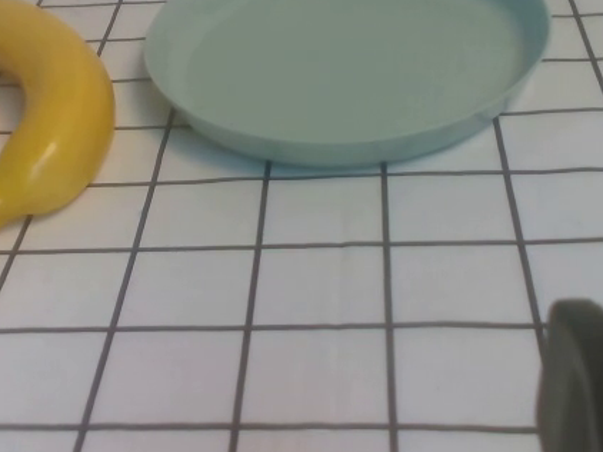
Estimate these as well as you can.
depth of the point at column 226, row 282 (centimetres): 34
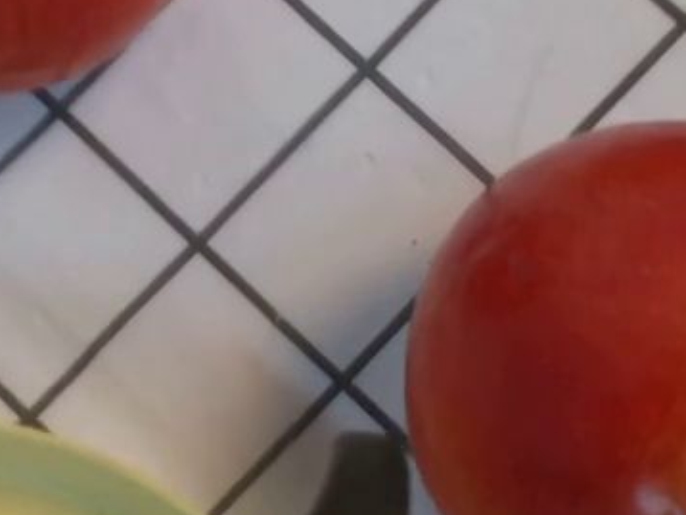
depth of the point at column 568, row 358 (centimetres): 15
